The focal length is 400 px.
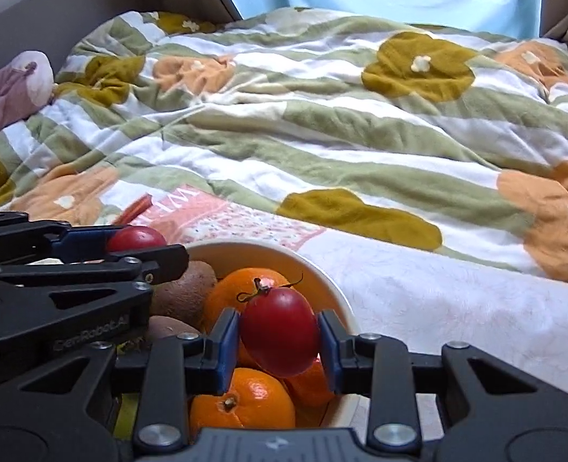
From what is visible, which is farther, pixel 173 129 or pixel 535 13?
pixel 535 13

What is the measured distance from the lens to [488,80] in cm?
67.1

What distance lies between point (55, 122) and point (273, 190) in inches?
24.24

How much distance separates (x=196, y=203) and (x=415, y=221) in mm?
306

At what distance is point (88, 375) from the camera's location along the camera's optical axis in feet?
0.243

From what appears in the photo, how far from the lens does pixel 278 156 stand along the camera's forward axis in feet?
2.418

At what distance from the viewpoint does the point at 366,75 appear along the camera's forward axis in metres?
0.827

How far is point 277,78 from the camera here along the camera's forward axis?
0.894 metres

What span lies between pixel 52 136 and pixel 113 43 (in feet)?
1.517

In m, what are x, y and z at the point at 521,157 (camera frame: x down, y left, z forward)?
(-0.124, -0.407, 0.592)

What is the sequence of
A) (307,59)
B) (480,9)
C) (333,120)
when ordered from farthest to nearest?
(480,9) > (307,59) > (333,120)

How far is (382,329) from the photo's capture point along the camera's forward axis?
0.262m

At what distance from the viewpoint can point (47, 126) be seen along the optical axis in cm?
85.2

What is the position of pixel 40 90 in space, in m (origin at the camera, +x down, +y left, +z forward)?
(-0.372, 0.645, 0.875)

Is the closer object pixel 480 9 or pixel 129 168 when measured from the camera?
pixel 129 168

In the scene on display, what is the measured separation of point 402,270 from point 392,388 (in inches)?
9.16

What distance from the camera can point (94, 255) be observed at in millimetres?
195
